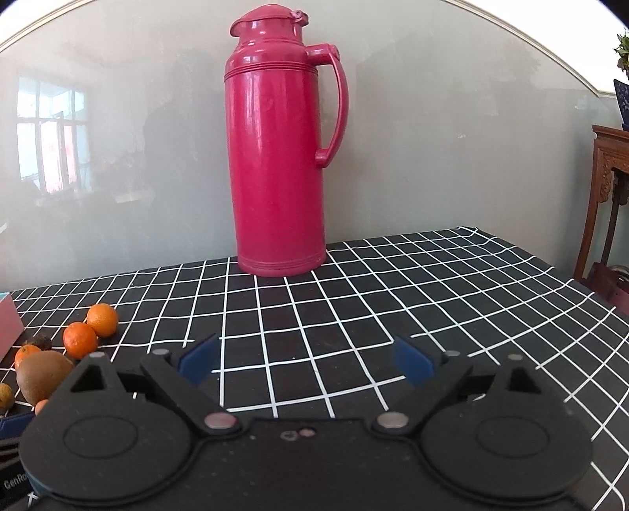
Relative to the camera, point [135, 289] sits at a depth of 37.1 centimeters.
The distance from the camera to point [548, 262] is 73.5 centimeters.
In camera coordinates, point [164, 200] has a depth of 43.6 centimeters.
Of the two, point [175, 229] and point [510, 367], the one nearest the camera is point [510, 367].
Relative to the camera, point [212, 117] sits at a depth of 40.6 centimeters.
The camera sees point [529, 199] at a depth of 61.9 centimeters.
